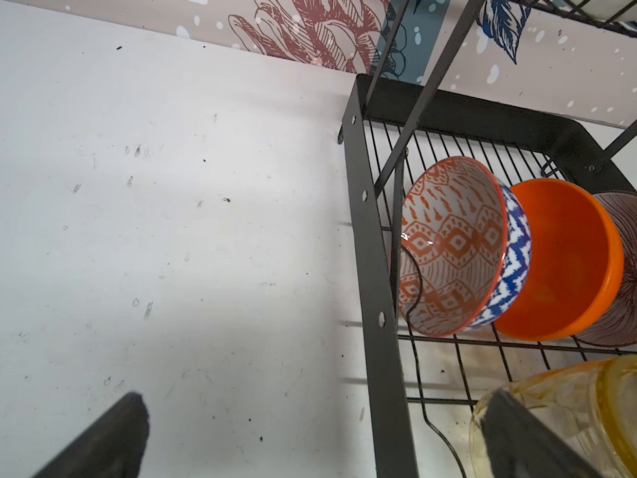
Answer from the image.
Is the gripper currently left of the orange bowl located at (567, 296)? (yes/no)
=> Yes.
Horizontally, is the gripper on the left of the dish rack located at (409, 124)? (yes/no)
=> Yes.
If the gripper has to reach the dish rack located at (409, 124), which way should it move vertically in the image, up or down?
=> Up.
